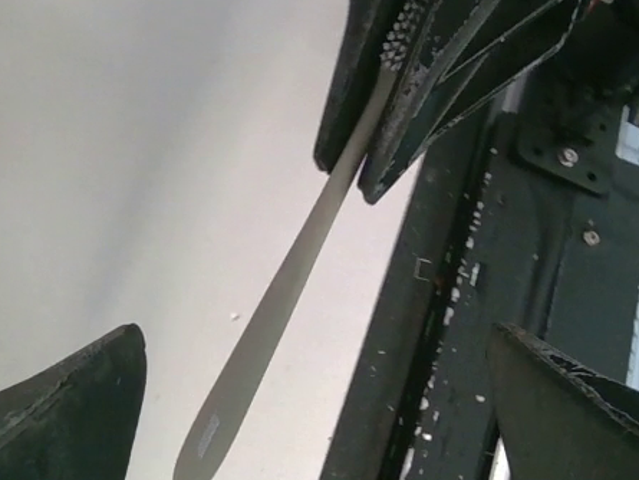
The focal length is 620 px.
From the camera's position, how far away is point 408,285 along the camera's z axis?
357mm

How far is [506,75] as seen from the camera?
186 millimetres

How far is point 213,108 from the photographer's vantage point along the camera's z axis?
1.184ft

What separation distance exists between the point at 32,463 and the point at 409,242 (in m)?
0.297

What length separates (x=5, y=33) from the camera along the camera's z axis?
34.5 cm

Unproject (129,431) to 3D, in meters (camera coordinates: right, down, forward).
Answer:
(-0.041, 0.042, 0.132)

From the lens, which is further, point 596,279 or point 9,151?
point 596,279

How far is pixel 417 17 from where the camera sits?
15.5 cm

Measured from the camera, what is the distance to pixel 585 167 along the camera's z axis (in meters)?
0.402

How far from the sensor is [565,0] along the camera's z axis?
171 mm

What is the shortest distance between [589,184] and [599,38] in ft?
0.295

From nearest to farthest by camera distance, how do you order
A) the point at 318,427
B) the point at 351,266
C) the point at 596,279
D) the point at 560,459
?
the point at 560,459 → the point at 318,427 → the point at 351,266 → the point at 596,279

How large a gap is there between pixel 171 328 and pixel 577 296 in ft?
0.789

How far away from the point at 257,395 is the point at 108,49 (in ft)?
0.699

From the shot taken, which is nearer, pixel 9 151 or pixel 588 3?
pixel 588 3

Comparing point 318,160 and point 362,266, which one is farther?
point 362,266

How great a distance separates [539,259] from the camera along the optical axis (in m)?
0.377

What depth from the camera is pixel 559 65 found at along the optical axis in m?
0.411

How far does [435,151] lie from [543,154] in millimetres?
71

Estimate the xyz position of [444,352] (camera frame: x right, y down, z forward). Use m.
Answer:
(0.070, 0.063, 0.344)

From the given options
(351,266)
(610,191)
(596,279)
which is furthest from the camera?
(610,191)

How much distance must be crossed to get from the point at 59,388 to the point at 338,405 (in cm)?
23.8

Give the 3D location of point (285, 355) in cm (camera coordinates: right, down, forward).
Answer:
(-1.8, 6.1, 32.6)
